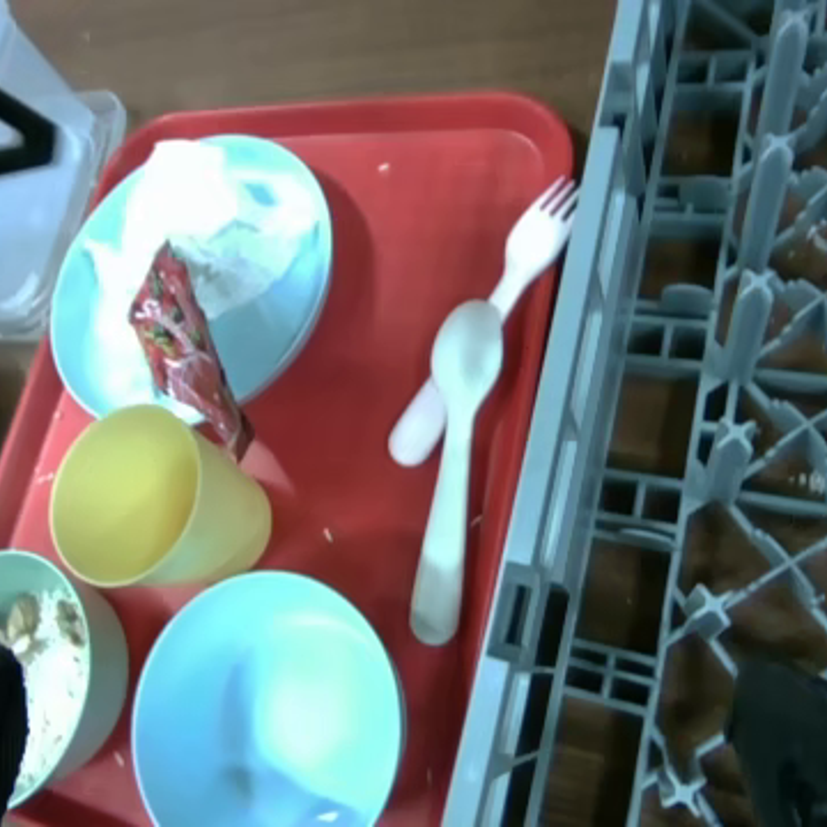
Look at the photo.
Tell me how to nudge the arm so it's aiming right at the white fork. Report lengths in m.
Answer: 0.077 metres to the right; 0.005 metres up
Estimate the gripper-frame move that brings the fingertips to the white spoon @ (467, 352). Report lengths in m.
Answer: 0.040 metres to the right; 0.047 metres down; 0.254 metres forward
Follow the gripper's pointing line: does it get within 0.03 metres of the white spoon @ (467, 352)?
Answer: nope
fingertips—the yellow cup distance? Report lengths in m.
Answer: 0.283 metres
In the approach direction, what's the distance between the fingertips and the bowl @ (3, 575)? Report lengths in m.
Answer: 0.243 metres
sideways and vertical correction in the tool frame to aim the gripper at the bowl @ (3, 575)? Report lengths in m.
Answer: 0.196 metres to the left; 0.167 metres down
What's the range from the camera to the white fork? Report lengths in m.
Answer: 0.350 metres
